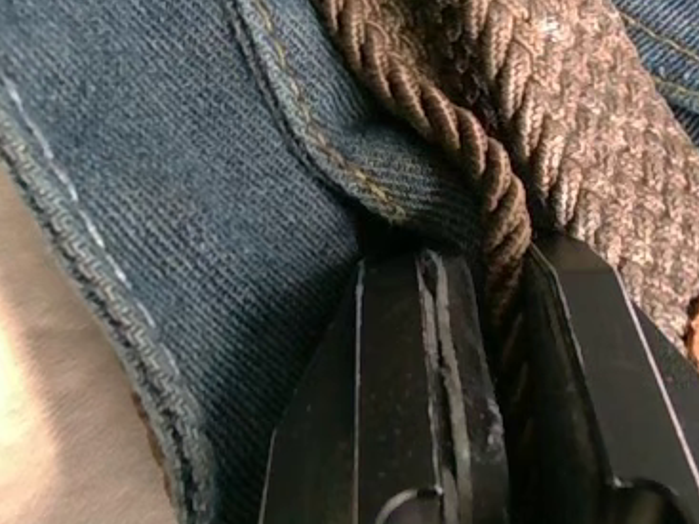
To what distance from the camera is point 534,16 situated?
89mm

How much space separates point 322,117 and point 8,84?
33 millimetres

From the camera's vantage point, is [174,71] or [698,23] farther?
[698,23]

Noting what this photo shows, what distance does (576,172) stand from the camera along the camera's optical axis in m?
0.088

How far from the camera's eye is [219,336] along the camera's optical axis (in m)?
0.083

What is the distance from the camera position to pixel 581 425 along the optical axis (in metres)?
0.062

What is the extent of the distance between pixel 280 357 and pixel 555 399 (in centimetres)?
3.2

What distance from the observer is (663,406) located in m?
0.062

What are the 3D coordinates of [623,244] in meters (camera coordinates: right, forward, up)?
(0.034, 0.090, 0.002)

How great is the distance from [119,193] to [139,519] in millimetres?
37

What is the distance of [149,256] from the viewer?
0.081 meters

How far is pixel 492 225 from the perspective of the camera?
0.280ft

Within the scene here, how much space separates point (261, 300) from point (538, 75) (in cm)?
4.3

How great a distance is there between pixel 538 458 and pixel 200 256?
0.041 m

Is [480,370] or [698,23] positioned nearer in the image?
[480,370]

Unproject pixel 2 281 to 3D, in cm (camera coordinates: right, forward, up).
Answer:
(-3.7, 8.3, -0.2)

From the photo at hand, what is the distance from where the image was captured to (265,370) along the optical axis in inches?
3.33

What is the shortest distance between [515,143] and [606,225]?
0.015 m

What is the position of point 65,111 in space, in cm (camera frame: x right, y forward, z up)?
(-2.9, 7.8, 1.6)

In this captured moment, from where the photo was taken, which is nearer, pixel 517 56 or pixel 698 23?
pixel 517 56

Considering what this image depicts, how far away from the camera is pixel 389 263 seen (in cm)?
8.1
